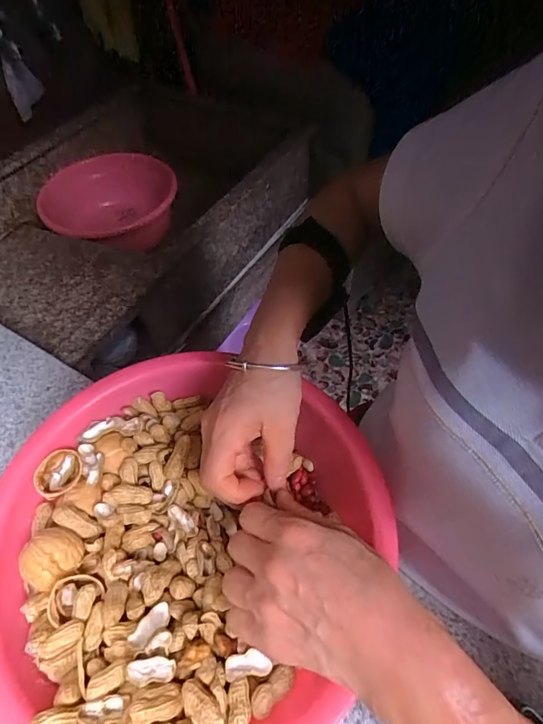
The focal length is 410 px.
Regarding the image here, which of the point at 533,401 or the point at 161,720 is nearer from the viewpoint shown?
the point at 533,401

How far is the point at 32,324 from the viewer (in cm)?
76.7

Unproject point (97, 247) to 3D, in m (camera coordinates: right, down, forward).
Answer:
(-0.405, -0.267, 0.960)

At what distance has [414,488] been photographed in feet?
0.828

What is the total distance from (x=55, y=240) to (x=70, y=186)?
0.272 meters

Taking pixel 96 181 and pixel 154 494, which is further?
pixel 96 181

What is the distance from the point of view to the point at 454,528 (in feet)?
0.738

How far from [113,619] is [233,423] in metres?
0.137

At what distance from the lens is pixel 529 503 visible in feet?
0.612

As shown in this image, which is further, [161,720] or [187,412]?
[187,412]

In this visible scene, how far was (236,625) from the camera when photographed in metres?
0.236

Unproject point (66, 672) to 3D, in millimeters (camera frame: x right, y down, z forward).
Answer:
(-119, 181, 240)

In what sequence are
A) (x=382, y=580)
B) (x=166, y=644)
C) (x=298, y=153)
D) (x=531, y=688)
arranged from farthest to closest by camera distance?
(x=298, y=153), (x=531, y=688), (x=166, y=644), (x=382, y=580)

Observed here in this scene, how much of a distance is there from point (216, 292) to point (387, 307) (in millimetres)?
1035

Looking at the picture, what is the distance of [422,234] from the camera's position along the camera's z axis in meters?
0.297

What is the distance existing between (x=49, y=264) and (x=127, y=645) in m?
0.858

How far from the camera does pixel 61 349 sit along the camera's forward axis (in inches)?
26.41

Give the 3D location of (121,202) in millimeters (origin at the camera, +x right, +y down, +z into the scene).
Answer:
(-438, -467, 1207)

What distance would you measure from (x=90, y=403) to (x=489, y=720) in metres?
0.308

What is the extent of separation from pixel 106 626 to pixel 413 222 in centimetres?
33.5

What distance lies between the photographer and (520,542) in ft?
0.614

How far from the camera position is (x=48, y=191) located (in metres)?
1.106

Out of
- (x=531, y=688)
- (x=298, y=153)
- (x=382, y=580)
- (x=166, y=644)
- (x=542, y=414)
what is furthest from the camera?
(x=298, y=153)
